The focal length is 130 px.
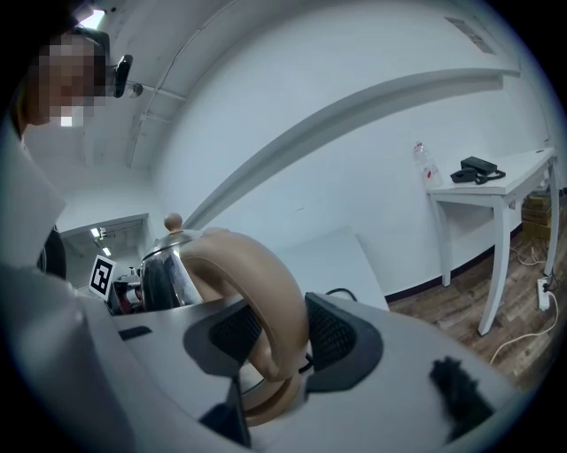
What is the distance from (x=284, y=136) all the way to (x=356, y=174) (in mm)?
527

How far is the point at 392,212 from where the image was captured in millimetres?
720

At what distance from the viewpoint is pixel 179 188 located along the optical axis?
4.488 feet

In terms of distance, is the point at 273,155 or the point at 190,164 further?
the point at 190,164

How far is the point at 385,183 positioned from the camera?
704mm

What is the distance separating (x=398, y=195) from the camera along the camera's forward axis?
0.686 meters

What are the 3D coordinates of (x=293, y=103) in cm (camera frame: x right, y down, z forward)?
(5.9, -79.2, 68.3)

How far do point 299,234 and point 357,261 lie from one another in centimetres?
68.2

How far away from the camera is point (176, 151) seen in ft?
4.207

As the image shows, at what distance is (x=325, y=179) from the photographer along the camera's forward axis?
2.806 feet

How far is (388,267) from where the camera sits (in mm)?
790

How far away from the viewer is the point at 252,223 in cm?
117.7

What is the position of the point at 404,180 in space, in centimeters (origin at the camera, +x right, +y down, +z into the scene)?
(75.0, -28.0, 64.9)

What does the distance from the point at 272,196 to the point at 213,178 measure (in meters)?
0.581

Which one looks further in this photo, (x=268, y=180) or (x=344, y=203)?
(x=268, y=180)

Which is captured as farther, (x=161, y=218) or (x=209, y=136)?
(x=161, y=218)

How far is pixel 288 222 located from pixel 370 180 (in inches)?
25.63

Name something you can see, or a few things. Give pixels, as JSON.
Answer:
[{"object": "tan curved handle", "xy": [256, 293]}]
